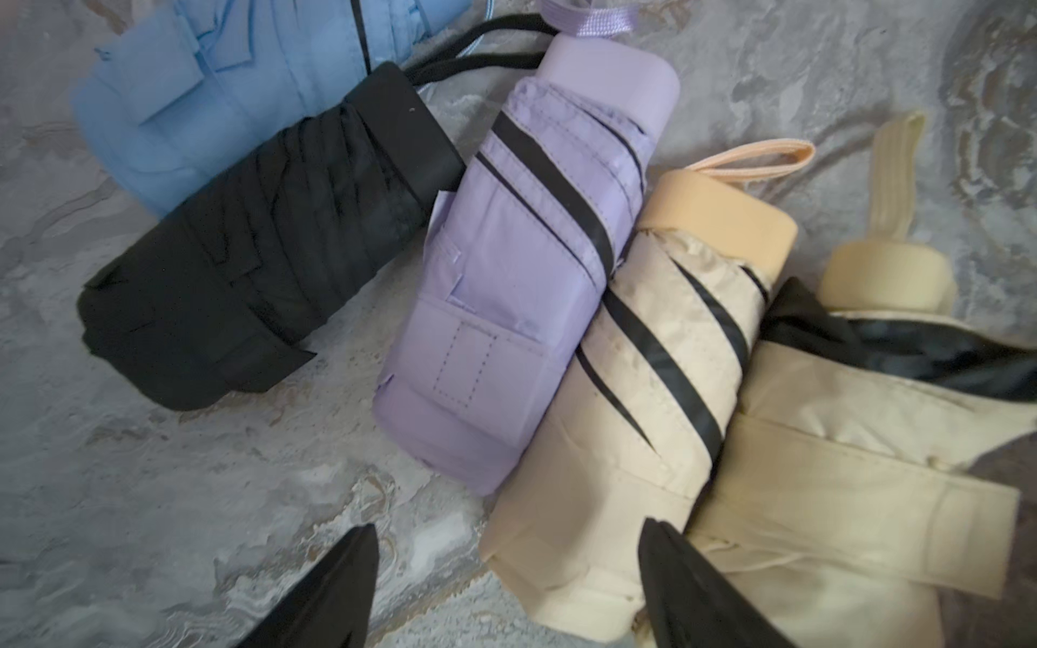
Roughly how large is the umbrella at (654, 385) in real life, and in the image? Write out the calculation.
Actual span ≈ 19.0 cm
Opposite edges: (535, 621), (779, 140)
Span in the image = √((779 − 535)² + (621 − 140)²) = 539 px
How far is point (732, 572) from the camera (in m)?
0.117
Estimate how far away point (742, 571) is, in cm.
11.5
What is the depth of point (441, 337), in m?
0.123
